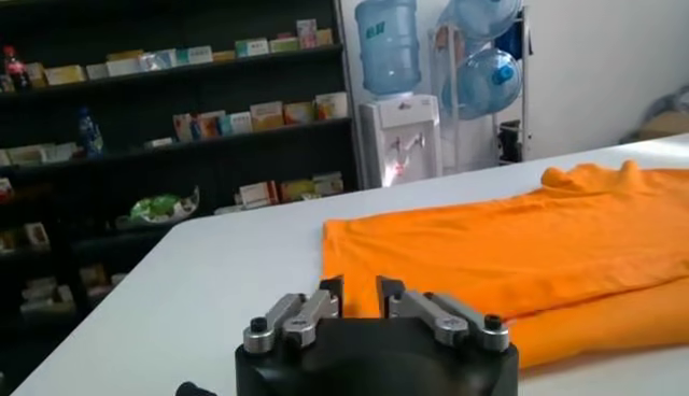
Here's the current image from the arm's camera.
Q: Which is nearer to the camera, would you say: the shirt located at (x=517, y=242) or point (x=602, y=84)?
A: shirt located at (x=517, y=242)
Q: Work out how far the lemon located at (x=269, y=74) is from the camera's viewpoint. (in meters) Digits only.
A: lemon not found
